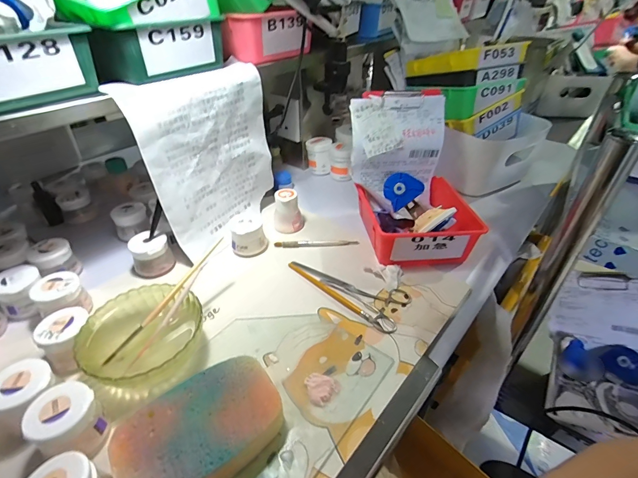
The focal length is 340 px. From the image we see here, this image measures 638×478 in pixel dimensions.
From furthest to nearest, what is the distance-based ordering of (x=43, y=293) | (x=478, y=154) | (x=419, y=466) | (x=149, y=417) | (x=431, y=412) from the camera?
1. (x=431, y=412)
2. (x=478, y=154)
3. (x=419, y=466)
4. (x=43, y=293)
5. (x=149, y=417)

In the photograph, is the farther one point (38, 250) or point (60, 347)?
point (38, 250)

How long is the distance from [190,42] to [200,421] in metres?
0.440

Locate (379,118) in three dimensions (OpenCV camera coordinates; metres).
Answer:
(0.097, -0.192, 0.546)

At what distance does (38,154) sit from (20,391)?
2.138ft

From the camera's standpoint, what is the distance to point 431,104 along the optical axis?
1.813ft

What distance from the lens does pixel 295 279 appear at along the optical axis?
0.485 m

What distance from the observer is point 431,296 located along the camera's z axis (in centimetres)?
45.9

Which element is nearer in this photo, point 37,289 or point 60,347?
point 60,347

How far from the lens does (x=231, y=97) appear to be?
0.490m

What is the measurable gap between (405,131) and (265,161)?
23.7 centimetres

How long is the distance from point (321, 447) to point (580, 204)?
423mm

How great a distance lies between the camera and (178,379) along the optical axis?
1.178 feet

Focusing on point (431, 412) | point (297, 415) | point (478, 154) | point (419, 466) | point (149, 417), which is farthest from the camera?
point (431, 412)

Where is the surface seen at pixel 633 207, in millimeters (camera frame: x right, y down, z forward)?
(431, -43, 471)

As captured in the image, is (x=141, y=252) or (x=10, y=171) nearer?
(x=141, y=252)

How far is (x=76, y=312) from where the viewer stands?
375mm

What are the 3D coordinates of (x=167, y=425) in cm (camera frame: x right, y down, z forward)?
(-12.9, 15.9, 28.8)

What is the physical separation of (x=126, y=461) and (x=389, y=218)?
45.1cm

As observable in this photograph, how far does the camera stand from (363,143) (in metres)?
0.540

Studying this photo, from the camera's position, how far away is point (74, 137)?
788 mm

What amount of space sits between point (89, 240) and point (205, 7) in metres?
0.424

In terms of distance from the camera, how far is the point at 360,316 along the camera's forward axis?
42.7cm
